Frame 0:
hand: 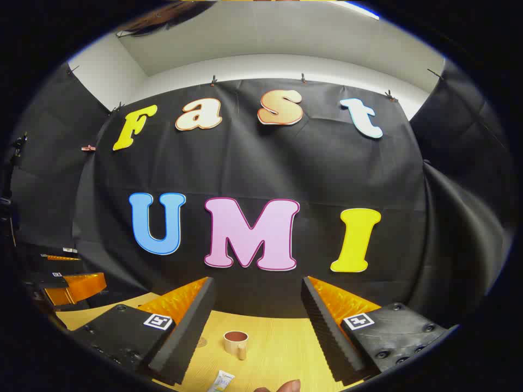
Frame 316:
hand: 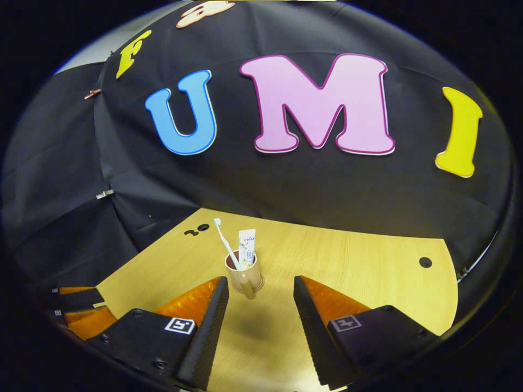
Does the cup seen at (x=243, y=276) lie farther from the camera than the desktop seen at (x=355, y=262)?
No
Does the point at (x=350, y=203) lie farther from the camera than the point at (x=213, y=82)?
Yes
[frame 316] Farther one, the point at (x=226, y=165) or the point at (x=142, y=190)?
point at (x=142, y=190)
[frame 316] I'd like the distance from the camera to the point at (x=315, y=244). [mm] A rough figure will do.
517
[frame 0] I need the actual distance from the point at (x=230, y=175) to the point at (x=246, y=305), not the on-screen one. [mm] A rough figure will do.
611
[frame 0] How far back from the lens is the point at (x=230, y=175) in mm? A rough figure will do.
645
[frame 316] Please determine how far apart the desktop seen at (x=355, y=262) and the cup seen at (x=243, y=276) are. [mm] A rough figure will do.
314
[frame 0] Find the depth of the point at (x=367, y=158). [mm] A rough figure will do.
608
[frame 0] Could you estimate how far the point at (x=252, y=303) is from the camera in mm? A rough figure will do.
595
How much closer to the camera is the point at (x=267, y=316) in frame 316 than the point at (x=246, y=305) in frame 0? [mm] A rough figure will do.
294
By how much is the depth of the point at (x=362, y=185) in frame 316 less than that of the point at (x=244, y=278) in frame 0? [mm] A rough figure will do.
184
